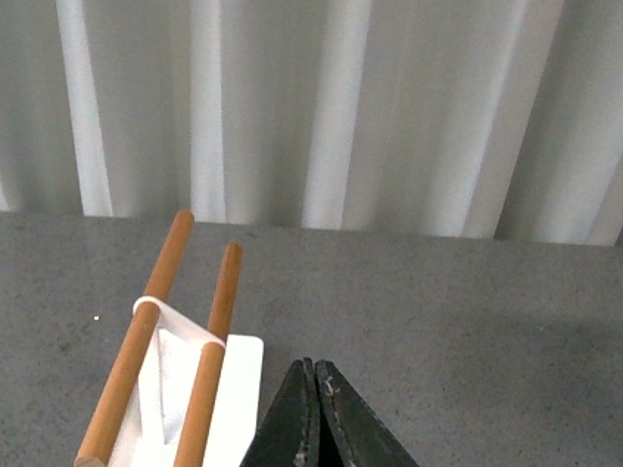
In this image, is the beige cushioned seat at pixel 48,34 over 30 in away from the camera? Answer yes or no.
No beige cushioned seat visible.
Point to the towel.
Not found.
Give the pixel coordinates of the desktop.
544,414
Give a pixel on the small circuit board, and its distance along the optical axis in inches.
Not in frame.
